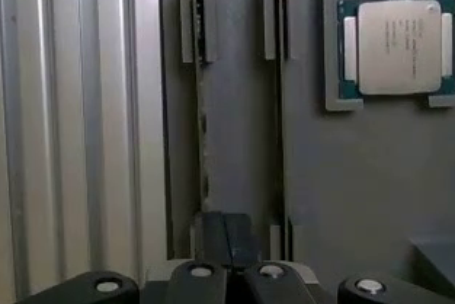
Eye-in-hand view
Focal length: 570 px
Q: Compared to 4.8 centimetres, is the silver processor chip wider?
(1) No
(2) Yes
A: (1) No
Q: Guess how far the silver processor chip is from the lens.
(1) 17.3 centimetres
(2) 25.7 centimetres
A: (2) 25.7 centimetres
